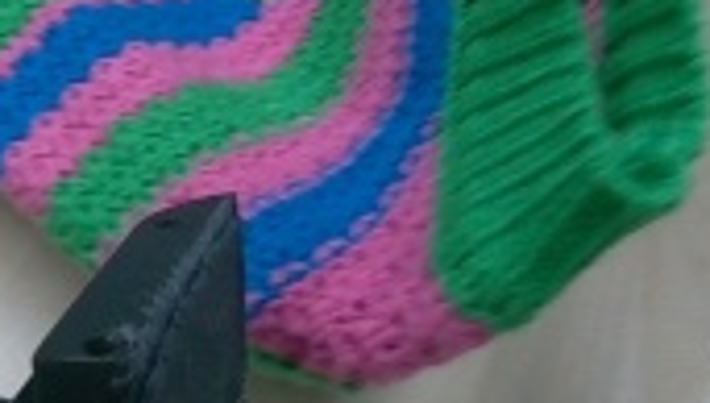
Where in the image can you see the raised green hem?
(570, 97)

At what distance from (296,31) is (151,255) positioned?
0.325 feet

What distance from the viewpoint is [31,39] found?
0.172 meters

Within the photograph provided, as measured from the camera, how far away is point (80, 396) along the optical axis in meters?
0.069

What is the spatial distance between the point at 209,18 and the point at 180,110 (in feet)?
0.082

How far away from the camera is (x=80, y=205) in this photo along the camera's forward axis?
15.2 cm

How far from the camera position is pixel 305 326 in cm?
13.0

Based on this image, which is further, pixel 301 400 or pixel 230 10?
pixel 230 10

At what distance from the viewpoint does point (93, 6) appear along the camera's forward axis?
7.00 inches

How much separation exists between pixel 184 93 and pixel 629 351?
9.4 cm

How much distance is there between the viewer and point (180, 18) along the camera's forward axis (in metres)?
0.178

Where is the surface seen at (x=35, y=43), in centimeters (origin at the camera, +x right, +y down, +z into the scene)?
(-5.9, -2.9, 17.1)

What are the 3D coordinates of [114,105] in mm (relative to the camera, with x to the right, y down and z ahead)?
(-43, -17, 164)

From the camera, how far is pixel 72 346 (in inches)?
2.78

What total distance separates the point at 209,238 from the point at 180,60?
0.295 ft

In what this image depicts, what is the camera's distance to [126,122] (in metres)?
0.161
